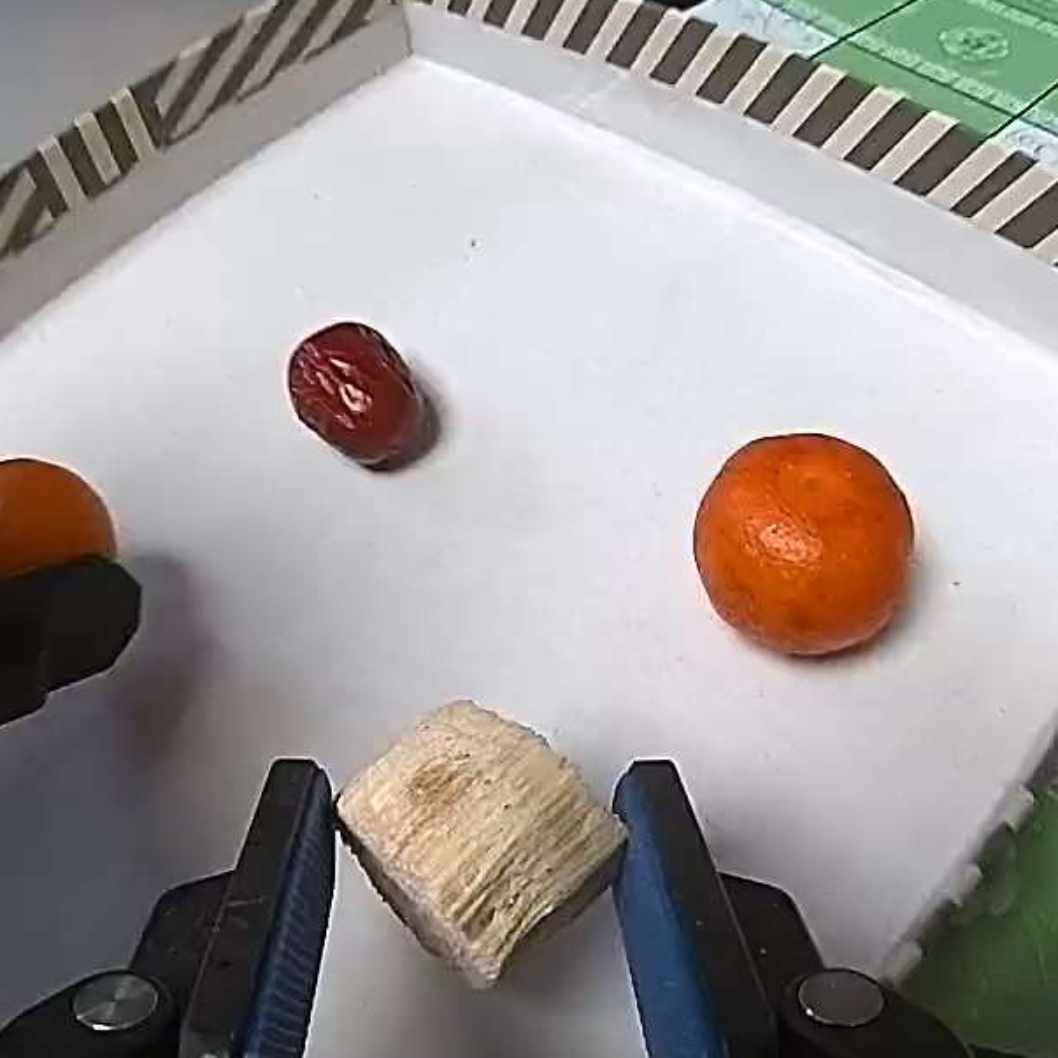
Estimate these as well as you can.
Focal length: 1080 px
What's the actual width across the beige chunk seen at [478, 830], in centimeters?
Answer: About 2.5 centimeters across.
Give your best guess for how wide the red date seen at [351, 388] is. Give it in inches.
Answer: Around 0.8 inches across.
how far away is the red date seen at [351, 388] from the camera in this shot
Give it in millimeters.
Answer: It's roughly 188 millimeters from the lens.
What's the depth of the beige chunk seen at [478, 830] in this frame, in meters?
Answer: 0.110 meters.
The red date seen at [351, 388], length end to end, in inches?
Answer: Probably 1.1 inches.
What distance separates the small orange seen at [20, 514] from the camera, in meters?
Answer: That's 0.159 meters.
